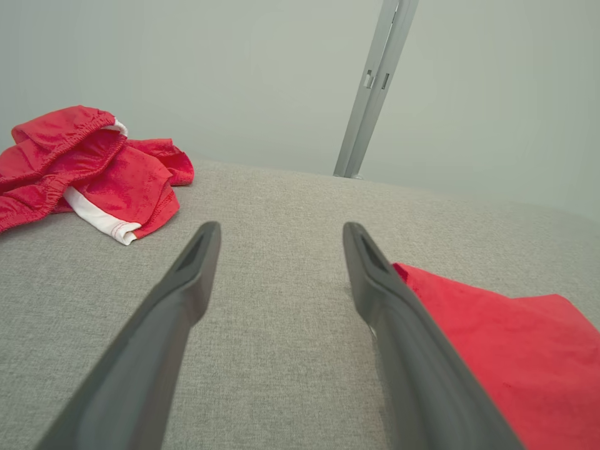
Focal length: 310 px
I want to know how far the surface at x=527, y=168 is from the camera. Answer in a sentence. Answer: Relative to the camera, the surface at x=527, y=168 sits at a depth of 691 mm.
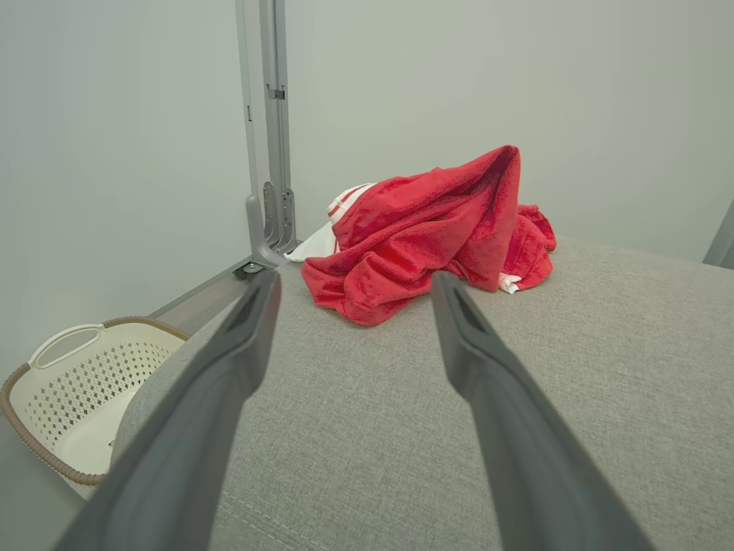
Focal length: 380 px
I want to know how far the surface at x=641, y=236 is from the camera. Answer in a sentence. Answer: Relative to the camera, the surface at x=641, y=236 sits at a depth of 728 mm.
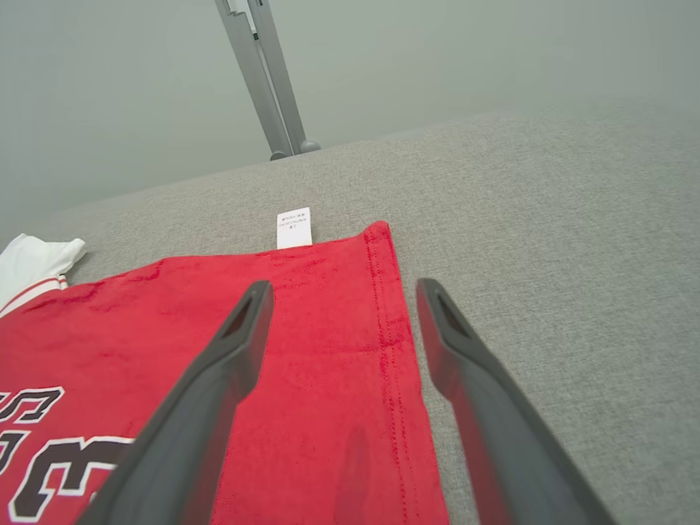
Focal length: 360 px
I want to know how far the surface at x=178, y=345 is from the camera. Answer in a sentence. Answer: Relative to the camera, the surface at x=178, y=345 sits at a depth of 224 mm.
